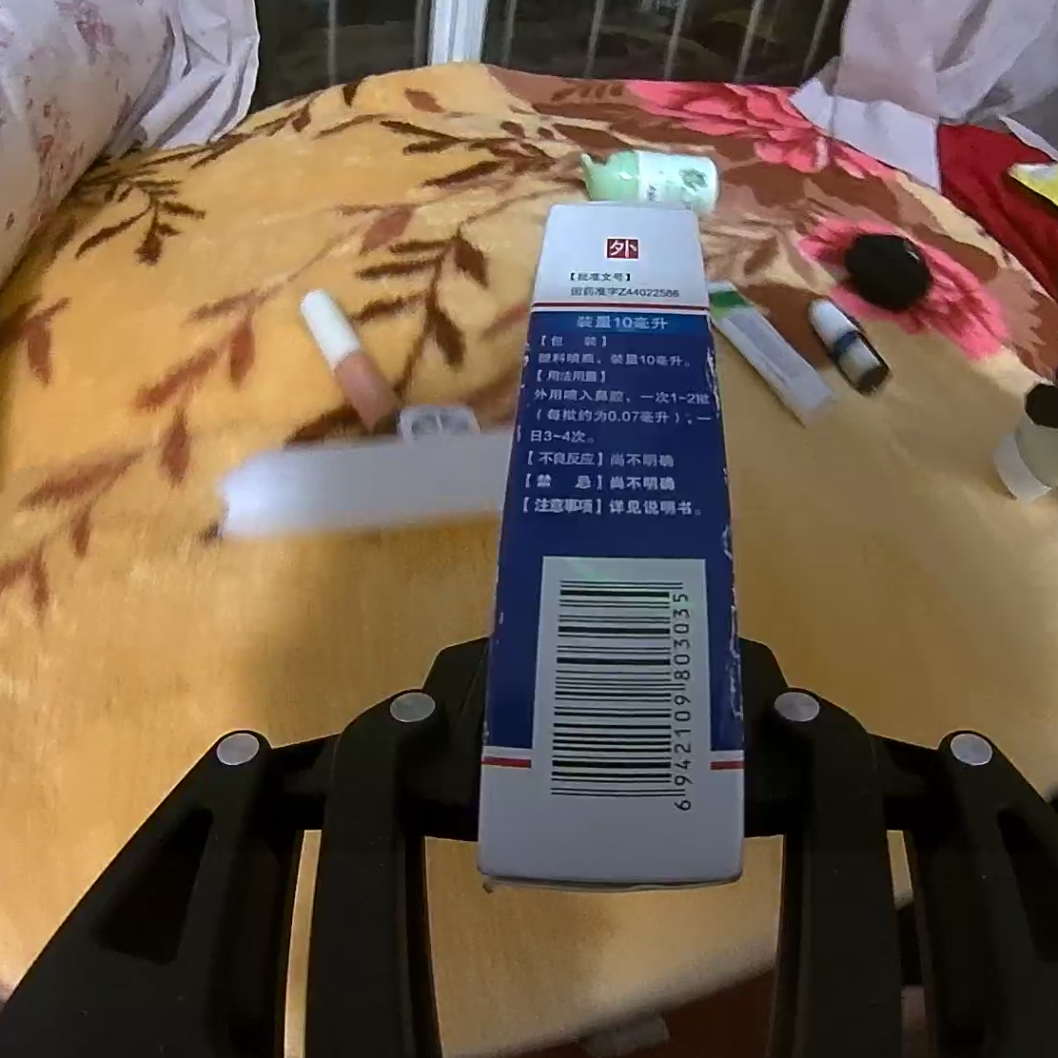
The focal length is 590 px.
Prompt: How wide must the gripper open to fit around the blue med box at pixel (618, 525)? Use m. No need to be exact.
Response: 0.03 m

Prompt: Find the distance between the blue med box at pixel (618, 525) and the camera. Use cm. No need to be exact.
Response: 8 cm

